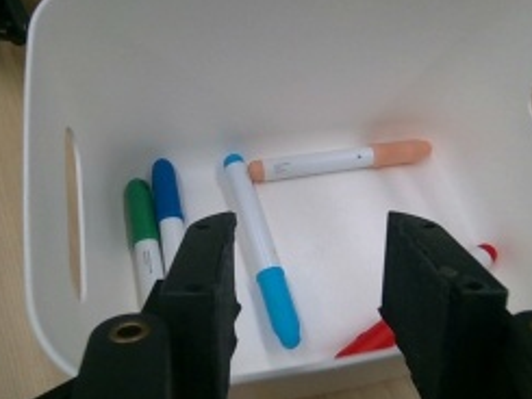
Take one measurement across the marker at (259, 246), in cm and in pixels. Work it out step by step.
Physical size ≈ 13.0 cm
Opposite edges: (230, 157), (293, 346)
Apparent size = √((293 − 230)² + (346 − 157)²) = 199 px
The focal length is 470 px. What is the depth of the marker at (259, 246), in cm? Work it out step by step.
Depth = focal length × physical size ÷ apparent size = 470 × 13.0 ÷ 199 = 30.7 cm
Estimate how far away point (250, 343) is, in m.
0.279
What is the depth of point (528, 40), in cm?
25.8
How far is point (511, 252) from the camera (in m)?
0.297
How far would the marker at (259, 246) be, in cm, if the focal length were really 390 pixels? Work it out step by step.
Depth = focal length × physical size ÷ apparent size = 390 × 13.0 ÷ 199 = 25.5 cm
